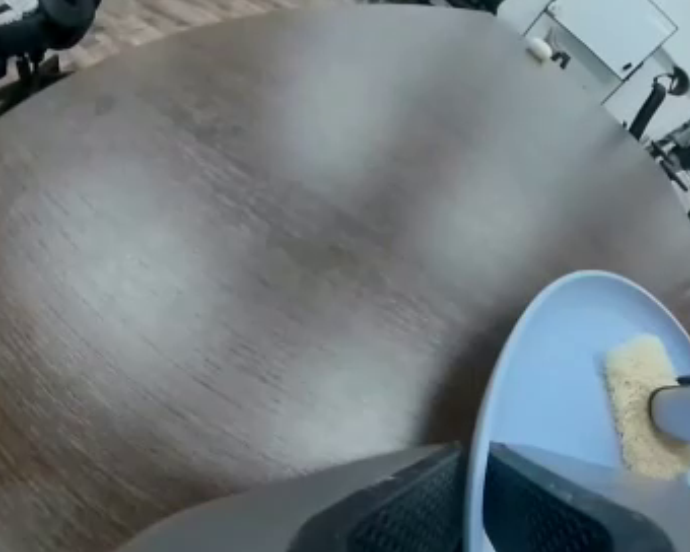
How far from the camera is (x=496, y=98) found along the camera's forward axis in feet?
0.966

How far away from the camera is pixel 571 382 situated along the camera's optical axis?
0.380 feet

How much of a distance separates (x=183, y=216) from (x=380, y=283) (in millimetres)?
87

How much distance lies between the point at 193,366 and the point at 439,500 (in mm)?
90

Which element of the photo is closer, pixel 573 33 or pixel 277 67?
pixel 277 67

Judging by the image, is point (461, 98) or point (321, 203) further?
point (461, 98)

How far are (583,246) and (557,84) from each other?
0.540 m

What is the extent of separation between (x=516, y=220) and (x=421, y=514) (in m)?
0.186

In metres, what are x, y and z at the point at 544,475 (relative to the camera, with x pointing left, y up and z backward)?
(-0.051, -0.057, -0.062)

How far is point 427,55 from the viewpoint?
294 millimetres

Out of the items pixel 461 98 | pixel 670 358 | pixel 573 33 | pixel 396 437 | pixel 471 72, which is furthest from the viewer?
pixel 573 33

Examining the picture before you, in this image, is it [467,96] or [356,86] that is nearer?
[356,86]

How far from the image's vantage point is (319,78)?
20.7 centimetres

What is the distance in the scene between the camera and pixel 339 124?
0.607 feet

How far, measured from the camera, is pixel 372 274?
137 mm

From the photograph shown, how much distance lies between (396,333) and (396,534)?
7.5 centimetres

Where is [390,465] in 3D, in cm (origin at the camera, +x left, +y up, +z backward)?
(-1.1, -5.9, -8.6)

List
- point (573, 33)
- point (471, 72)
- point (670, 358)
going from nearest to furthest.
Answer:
1. point (670, 358)
2. point (471, 72)
3. point (573, 33)

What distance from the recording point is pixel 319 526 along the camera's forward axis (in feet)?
0.190

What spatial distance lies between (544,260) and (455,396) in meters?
0.122

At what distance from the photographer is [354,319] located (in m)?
0.124

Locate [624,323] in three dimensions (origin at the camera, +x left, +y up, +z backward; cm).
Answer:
(-16.6, -2.8, -13.2)

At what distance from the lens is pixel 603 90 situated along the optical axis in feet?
7.449
